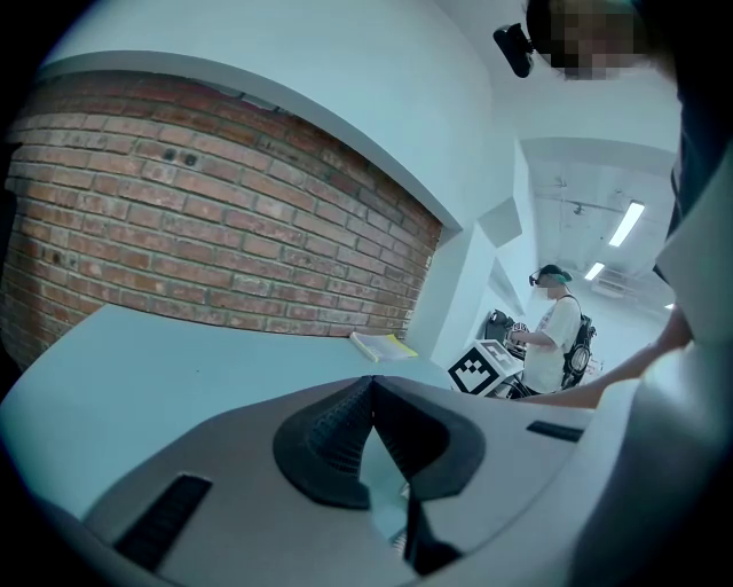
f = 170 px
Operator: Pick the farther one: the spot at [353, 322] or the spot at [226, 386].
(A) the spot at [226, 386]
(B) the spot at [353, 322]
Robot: B
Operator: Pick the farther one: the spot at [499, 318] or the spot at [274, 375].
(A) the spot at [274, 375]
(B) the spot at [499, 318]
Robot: B
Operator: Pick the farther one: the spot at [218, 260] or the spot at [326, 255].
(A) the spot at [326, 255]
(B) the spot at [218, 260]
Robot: A
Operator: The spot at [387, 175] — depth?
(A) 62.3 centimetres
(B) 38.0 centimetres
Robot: A
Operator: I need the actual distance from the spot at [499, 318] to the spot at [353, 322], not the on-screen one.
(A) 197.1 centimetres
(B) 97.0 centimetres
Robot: A
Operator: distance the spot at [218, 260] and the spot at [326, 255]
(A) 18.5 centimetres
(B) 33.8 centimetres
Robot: B
